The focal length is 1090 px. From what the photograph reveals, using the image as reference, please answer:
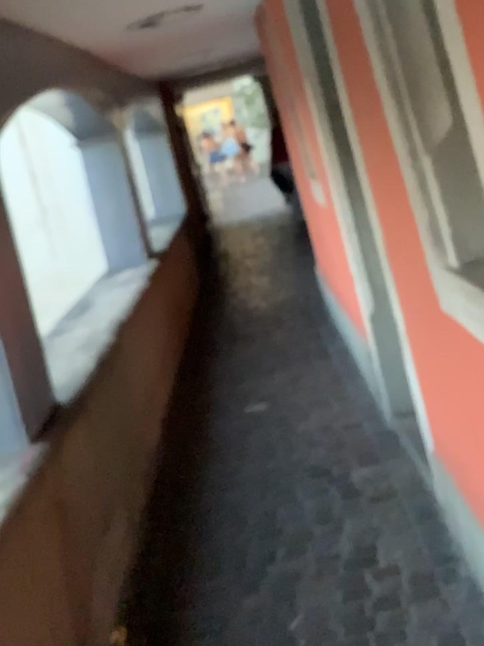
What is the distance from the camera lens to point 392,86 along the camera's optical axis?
2399 millimetres

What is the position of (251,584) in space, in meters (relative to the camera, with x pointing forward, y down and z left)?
(3.39, 0.79, -0.03)

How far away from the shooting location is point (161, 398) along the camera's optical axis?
5.01 metres

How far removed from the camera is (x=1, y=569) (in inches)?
96.8

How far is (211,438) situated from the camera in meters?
4.82

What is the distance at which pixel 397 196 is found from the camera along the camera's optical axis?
8.49 feet

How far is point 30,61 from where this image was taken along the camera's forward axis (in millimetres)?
4311

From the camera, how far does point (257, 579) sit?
3.41m

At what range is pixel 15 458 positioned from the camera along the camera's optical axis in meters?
3.02

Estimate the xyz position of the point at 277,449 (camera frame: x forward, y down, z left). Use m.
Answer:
(4.55, 0.51, -0.15)

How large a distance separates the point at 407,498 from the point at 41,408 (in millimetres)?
1281

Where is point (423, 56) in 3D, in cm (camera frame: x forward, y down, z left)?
(215, -53, -36)

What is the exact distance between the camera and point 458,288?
228cm
